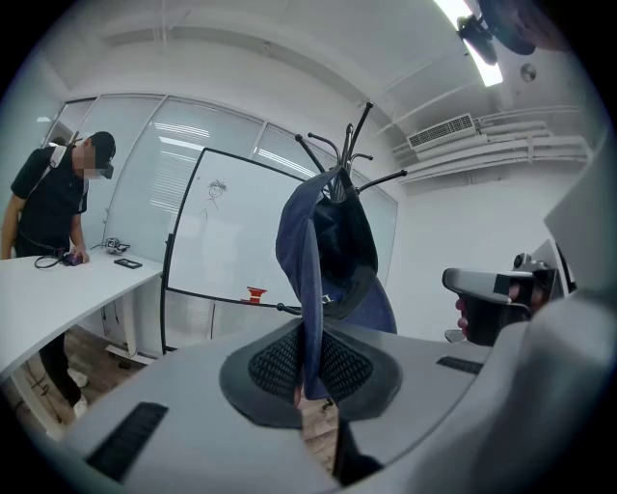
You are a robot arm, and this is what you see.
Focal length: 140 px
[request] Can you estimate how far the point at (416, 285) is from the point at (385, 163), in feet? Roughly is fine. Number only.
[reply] 6
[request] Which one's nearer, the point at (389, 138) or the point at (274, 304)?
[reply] point at (274, 304)
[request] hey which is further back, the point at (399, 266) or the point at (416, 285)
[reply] point at (399, 266)
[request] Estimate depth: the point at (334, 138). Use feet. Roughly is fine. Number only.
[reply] 5
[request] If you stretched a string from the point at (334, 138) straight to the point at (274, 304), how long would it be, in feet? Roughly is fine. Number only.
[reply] 6
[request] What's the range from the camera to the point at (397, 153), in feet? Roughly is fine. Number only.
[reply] 7
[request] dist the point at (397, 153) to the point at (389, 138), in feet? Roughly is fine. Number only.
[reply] 1
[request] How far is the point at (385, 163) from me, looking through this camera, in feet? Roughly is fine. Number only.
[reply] 6
